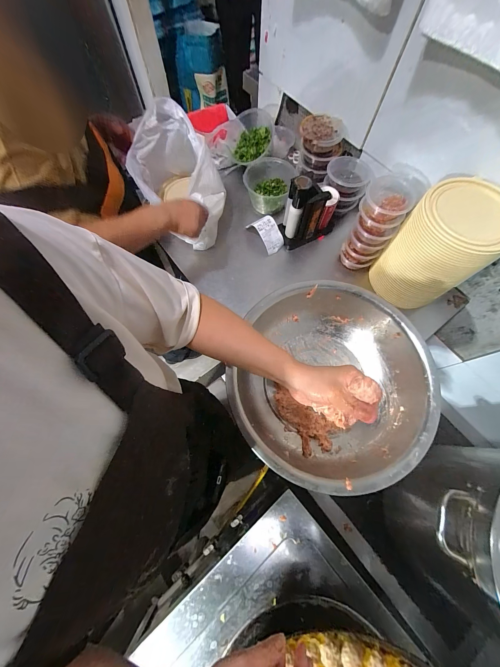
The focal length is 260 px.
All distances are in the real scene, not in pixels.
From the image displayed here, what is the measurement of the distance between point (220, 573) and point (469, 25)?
3.333ft

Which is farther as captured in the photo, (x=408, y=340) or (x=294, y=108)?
(x=294, y=108)

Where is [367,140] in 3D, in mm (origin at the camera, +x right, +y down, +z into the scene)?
(279, -460, 607)

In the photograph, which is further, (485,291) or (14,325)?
(485,291)

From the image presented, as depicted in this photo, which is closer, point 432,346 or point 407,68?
point 407,68

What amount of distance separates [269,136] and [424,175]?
0.397 m

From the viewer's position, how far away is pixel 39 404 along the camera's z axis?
175 millimetres

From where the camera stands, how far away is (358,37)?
51.2 cm

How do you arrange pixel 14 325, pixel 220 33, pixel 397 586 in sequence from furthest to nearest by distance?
pixel 220 33 > pixel 397 586 > pixel 14 325

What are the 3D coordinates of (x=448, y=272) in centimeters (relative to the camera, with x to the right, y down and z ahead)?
(38.4, -11.7, 49.2)

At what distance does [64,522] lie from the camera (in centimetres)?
19.1

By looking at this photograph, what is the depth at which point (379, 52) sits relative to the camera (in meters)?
0.489

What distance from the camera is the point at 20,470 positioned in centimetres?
16.7

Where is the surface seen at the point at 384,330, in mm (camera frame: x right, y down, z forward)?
(280, -7, 531)

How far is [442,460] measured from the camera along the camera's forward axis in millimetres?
688

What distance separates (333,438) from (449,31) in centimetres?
68.9

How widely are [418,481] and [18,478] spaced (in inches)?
35.14

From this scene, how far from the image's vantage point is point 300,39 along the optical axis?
584mm

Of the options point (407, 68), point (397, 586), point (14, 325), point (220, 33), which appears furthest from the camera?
point (220, 33)

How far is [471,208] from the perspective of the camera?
46.0 centimetres

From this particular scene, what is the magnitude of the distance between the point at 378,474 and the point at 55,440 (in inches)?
17.26

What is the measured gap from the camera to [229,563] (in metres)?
0.524

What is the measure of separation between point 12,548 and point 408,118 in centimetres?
82.1
